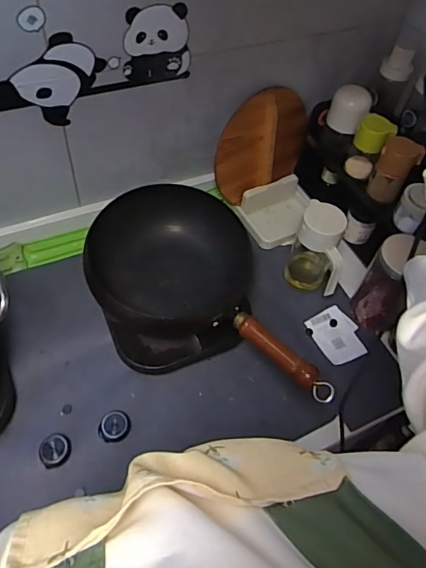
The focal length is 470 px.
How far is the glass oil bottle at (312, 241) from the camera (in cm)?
87.3
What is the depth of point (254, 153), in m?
0.972
